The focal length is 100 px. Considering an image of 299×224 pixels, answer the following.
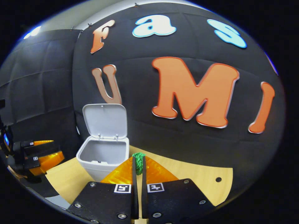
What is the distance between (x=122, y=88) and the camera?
526mm

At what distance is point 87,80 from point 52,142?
0.66m

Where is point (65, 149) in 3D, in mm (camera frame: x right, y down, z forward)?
(-749, 393, 601)

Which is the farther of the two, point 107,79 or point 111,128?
point 107,79

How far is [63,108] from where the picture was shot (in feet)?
2.07

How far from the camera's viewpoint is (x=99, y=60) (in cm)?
48.5

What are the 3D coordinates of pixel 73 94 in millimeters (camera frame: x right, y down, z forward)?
(-677, -188, 693)

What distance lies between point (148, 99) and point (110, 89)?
0.23m

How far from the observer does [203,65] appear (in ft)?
1.08

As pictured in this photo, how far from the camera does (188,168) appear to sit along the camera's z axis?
20.48 inches

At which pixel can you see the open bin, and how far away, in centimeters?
[101, 159], 46.2 centimeters

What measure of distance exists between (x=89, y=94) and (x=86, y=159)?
50.6 centimetres

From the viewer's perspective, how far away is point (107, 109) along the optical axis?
369 millimetres

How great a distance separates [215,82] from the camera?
0.33 metres

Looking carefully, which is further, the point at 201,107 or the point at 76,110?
the point at 76,110

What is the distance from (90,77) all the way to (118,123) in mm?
441

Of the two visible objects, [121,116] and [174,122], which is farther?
[174,122]

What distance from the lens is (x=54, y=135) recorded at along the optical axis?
519 mm
